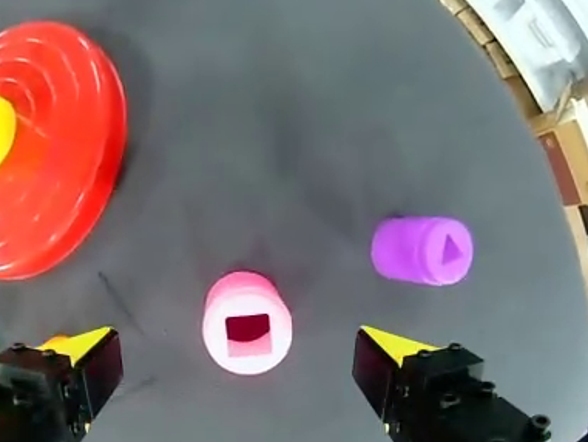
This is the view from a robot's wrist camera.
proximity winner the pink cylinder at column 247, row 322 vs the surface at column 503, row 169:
The pink cylinder at column 247, row 322
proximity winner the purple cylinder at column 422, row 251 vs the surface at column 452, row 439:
The surface at column 452, row 439
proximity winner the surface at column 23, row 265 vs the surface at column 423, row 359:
The surface at column 423, row 359
